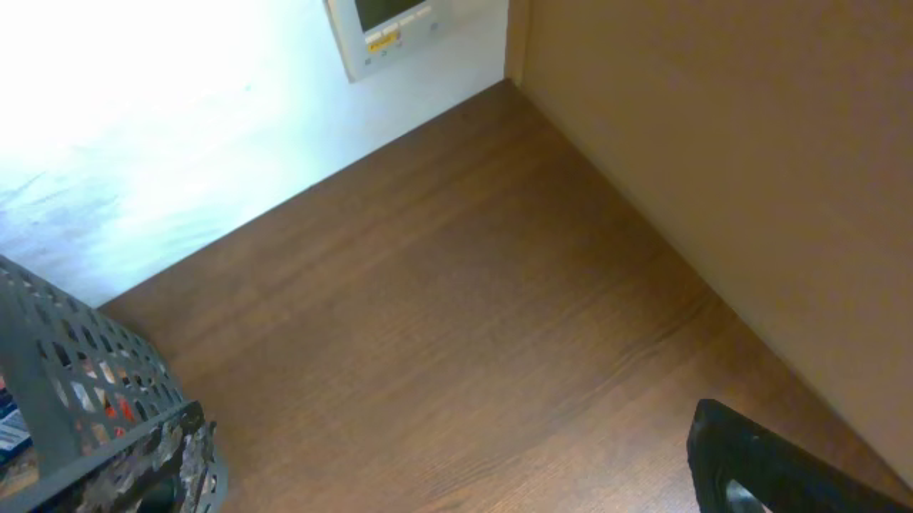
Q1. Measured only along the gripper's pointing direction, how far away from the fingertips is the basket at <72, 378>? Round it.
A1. The basket at <72, 378> is 7 in ahead.

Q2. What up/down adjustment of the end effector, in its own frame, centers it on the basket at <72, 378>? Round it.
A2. It's 5 in down.

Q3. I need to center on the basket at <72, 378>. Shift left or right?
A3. Left, that's it.

